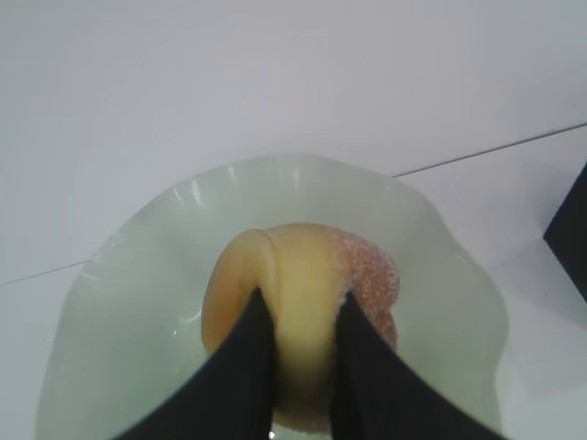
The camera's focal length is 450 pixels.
the bread seen at (299, 302) z-depth (millimetres) = 98
greater camera distance (the point at (324, 369), the point at (481, 204)) = point at (481, 204)
estimated depth of the plate seen at (138, 312) (millimetres) = 245
estimated depth of the point at (433, 361) (millimetres) = 239
sensor-to-point at (258, 180) distance (millimetres) = 270
the point at (331, 72) camera depth (millimetres) = 385
estimated 3D distance, the bread seen at (299, 302) to the plate seen at (138, 312) (millimetres) = 174
the point at (215, 418) observed depth (millimetres) = 66
